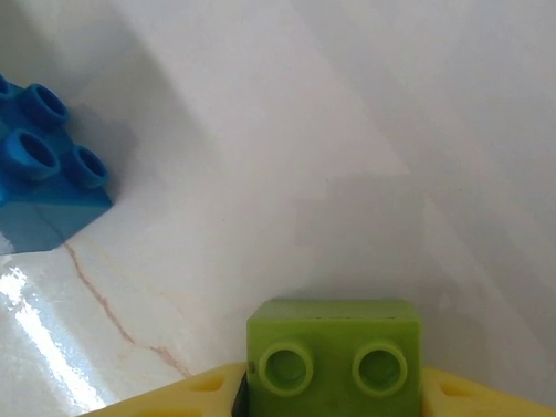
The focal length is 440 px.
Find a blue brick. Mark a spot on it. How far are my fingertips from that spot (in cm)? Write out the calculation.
Where the fingertips would meet: at (333, 385), depth ≈ 9.4 cm
Blue brick: at (40, 183), depth ≈ 7.9 cm
Ahead = object depth − fingertip depth = 7.9 − 9.4 = -1.5 cm
Right of the fingertips ≈ -5.4 cm
Down from the fingertips ≈ -4.2 cm
Straight-line distance = √(ahead² + right² + down²) = √((-1.5)² + (-5.4)² + (-4.2)²) = 7.0 cm
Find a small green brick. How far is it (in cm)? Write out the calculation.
Location: (335, 363)
Edges: (250, 395), (419, 395)
Span in the image = 419 − 250 = 169 px
Physical span ≈ 3.0 cm
Depth = focal length × physical span / span in the image = 440 × 3.0 / 169 = 7.8 cm
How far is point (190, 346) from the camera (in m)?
0.098
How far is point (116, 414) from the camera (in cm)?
6.9
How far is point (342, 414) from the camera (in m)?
0.076
